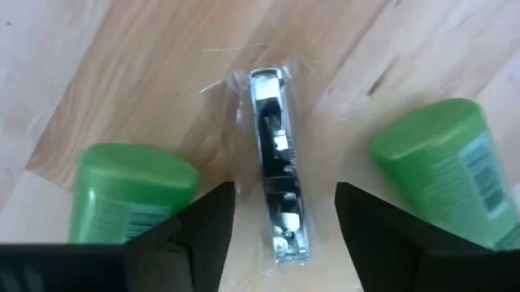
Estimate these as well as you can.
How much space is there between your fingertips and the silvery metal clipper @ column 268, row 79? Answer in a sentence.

The Euclidean distance from the gripper fingertips to the silvery metal clipper is 1.8 inches.

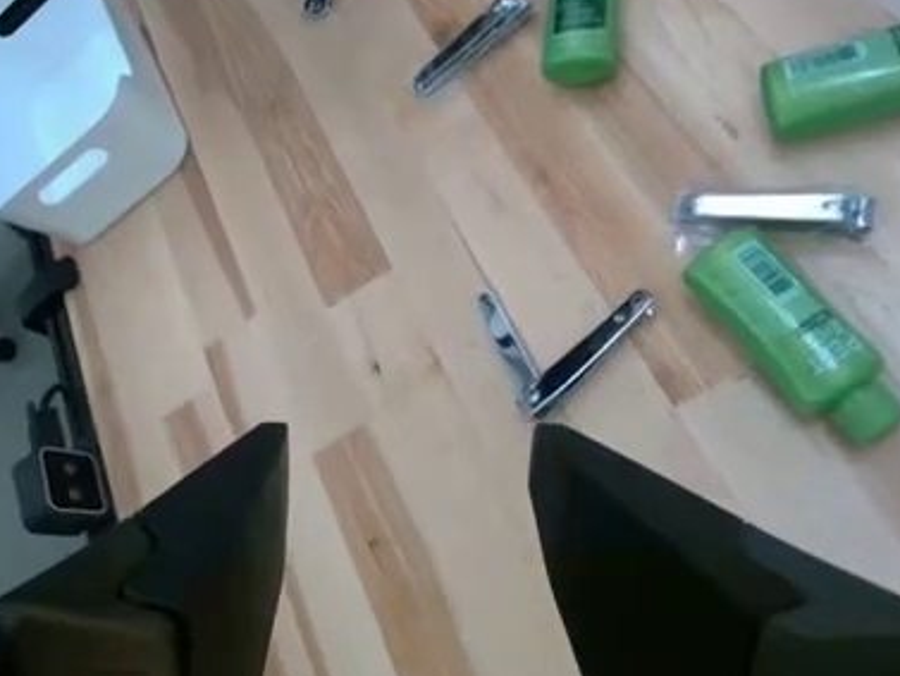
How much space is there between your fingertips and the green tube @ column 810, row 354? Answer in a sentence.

The Euclidean distance from the gripper fingertips to the green tube @ column 810, row 354 is 10.6 inches.

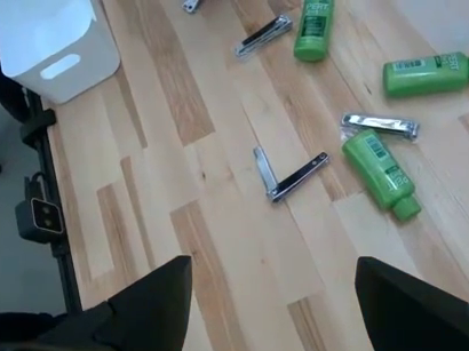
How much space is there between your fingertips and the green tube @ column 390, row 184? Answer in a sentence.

The Euclidean distance from the gripper fingertips to the green tube @ column 390, row 184 is 11.4 inches.

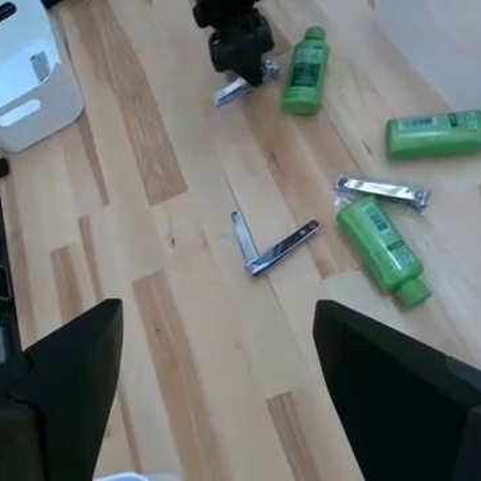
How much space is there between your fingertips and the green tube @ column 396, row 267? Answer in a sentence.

The Euclidean distance from the gripper fingertips to the green tube @ column 396, row 267 is 11.8 inches.

